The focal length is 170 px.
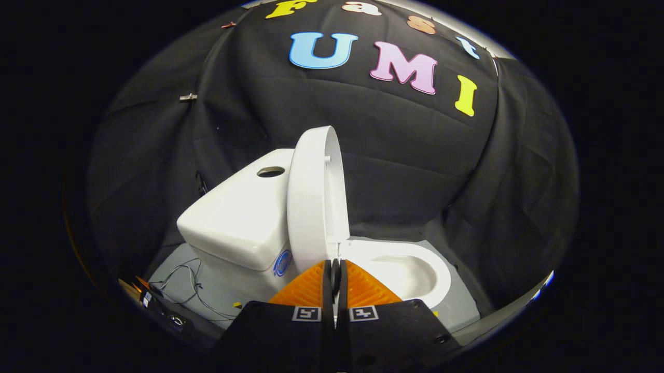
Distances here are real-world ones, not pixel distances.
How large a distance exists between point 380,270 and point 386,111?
788 millimetres

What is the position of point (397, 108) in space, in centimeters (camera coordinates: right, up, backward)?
(28.2, 45.8, -66.7)

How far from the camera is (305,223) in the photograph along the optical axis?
0.451 feet

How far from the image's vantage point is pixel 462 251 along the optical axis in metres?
0.91

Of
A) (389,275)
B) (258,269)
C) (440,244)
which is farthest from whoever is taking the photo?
(440,244)

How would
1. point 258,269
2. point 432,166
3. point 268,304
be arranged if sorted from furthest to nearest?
point 432,166, point 258,269, point 268,304

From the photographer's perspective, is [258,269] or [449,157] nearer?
[258,269]

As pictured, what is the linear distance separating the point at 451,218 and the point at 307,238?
127.5cm

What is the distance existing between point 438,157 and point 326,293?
38.30 inches

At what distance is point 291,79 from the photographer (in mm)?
581

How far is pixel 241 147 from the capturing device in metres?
0.77

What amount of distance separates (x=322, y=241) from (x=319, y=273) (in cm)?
3.2

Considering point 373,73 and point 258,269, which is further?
point 373,73

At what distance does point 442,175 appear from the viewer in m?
0.88

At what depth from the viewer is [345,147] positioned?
780 mm

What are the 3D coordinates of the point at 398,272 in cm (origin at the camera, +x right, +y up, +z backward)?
(23.8, -35.3, -56.6)

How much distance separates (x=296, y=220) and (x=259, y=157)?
0.81 meters

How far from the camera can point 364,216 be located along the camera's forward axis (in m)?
1.04

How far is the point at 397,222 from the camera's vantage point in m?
1.10

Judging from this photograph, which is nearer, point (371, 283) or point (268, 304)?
point (268, 304)

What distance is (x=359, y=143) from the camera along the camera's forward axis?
2.522 ft

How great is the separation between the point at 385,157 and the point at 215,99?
1000 mm

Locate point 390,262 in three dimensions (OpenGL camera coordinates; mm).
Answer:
(209, -307, -586)
